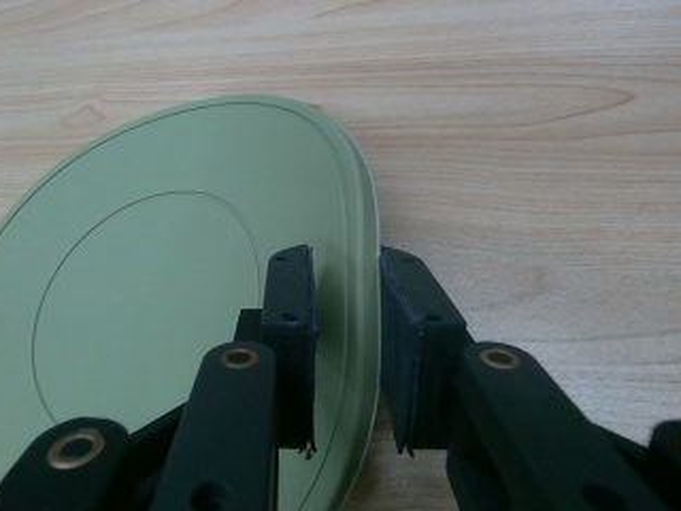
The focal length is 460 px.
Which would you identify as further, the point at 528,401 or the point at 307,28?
the point at 307,28

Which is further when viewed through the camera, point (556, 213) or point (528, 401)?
point (556, 213)

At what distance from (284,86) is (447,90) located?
0.196 feet

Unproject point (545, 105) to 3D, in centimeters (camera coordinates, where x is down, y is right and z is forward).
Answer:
(-4.8, 6.5, 15.2)

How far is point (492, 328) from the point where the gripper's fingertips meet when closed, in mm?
46

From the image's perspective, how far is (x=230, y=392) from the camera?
61 mm

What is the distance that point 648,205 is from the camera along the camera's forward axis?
135mm

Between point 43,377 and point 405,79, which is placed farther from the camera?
point 405,79

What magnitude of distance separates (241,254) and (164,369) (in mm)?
38

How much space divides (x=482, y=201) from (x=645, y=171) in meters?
0.04

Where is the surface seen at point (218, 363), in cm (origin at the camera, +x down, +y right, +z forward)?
(1.6, -1.8, 6.8)

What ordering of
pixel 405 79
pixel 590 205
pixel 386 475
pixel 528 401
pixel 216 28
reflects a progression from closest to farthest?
pixel 528 401, pixel 386 475, pixel 590 205, pixel 405 79, pixel 216 28

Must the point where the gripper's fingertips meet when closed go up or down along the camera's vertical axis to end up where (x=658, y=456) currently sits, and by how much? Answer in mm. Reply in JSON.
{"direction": "down", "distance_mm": 18}

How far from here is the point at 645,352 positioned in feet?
0.40

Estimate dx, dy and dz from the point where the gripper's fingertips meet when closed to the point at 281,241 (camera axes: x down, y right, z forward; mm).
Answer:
(-10, -16, 16)

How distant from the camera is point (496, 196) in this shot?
0.14 m

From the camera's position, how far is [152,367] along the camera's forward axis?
0.390ft

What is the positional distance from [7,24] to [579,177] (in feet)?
0.89

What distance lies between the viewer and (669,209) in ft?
0.44

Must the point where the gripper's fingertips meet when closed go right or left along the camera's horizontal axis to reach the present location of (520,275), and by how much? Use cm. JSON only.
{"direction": "right", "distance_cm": 5.0}

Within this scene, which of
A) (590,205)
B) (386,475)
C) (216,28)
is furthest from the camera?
(216,28)

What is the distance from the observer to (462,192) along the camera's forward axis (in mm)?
145

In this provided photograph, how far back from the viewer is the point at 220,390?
6.2 centimetres

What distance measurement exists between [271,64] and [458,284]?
112 mm

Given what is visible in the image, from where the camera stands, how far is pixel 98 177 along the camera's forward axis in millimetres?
164

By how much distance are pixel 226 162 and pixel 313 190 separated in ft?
0.14

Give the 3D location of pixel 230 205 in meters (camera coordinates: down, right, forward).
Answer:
(-0.016, -0.035, 0.146)
